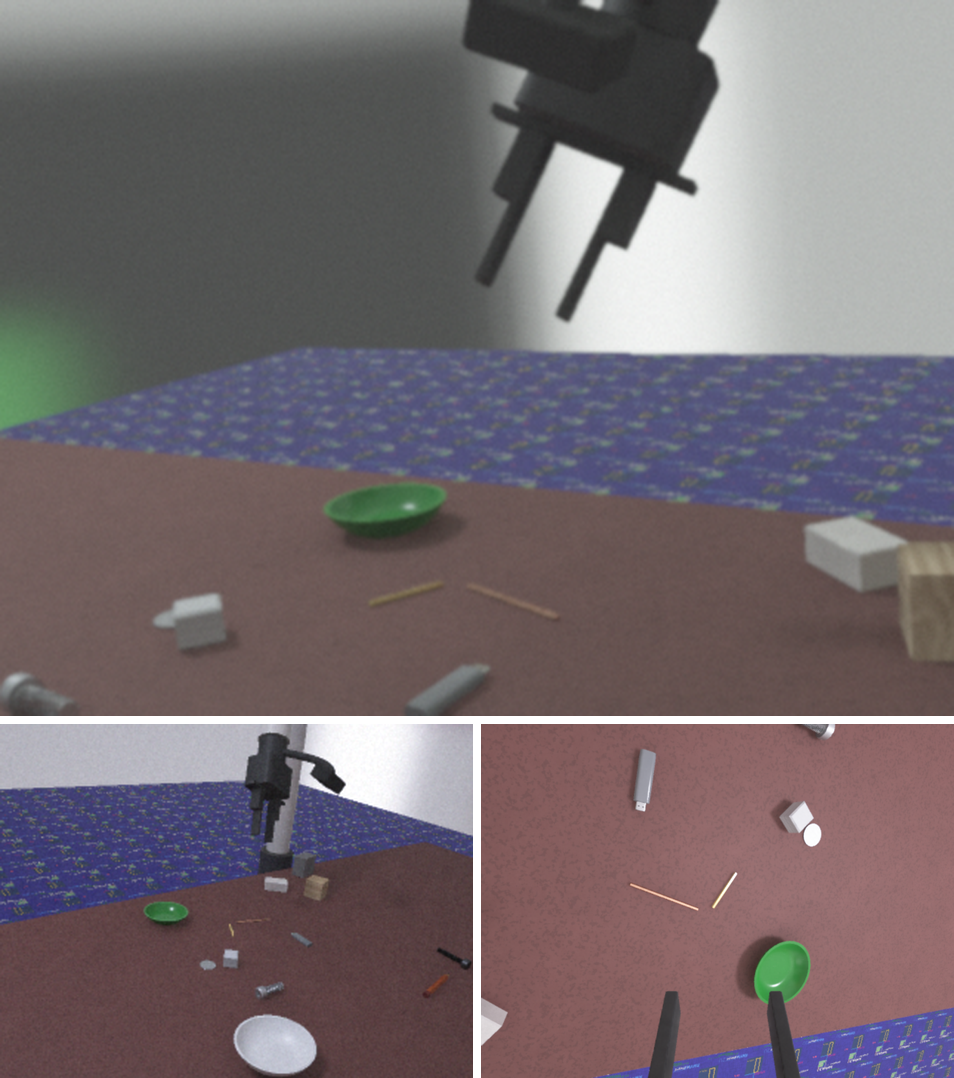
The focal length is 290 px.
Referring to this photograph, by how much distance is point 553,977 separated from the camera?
249 millimetres

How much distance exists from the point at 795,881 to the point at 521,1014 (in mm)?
300

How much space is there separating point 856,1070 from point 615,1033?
2070 millimetres

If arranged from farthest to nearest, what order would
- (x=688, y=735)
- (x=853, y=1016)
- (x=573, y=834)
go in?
(x=853, y=1016) > (x=688, y=735) > (x=573, y=834)

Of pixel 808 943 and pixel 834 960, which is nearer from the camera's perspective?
pixel 808 943

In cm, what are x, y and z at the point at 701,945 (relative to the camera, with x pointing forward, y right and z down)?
(30.3, -1.8, 4.7)

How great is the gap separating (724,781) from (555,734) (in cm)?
14.2

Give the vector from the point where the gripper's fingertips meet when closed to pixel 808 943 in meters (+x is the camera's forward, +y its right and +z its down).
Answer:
(0.235, 0.114, 0.009)

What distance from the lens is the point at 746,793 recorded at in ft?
0.94

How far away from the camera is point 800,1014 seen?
391mm

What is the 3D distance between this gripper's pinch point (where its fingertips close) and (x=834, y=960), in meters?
0.31

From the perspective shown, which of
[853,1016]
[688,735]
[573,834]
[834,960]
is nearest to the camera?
[573,834]

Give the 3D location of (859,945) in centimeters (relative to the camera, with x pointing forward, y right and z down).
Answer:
(41.2, 20.5, 6.4)

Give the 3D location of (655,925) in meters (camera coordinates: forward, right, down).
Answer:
(0.277, -0.060, 0.023)

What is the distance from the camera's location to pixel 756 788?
291mm

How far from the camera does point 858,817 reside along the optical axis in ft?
1.18

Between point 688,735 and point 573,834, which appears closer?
point 573,834

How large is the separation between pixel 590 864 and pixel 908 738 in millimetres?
414

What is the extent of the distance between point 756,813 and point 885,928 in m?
0.28

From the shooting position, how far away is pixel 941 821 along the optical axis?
0.43 meters

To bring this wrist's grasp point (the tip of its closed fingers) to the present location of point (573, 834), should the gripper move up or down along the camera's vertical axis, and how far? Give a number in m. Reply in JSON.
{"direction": "up", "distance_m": 0.101}

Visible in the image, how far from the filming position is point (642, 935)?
0.27 m

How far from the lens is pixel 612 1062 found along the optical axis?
11.38 inches

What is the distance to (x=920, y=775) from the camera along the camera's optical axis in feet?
1.28

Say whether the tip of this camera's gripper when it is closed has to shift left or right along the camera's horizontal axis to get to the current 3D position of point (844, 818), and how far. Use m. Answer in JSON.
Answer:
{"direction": "right", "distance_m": 0.153}

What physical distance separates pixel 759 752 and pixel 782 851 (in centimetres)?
10.4
